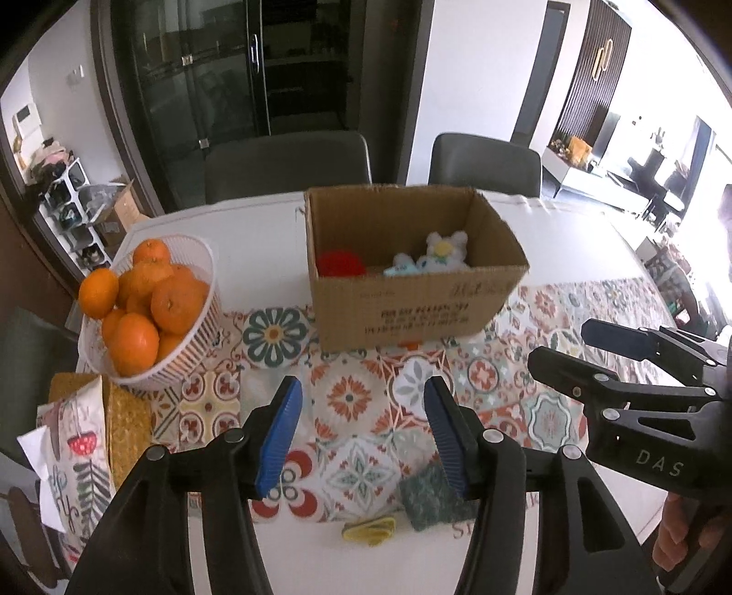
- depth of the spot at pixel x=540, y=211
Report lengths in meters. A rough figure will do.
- 0.61 meters
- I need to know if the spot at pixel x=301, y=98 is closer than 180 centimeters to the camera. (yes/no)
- No
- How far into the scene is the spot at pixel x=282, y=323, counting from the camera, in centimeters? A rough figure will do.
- 39 centimeters
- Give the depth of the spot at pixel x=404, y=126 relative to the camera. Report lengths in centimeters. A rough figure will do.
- 119 centimeters
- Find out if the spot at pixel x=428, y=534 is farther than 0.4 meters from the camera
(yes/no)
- No
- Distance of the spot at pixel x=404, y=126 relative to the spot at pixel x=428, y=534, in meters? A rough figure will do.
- 1.53 meters
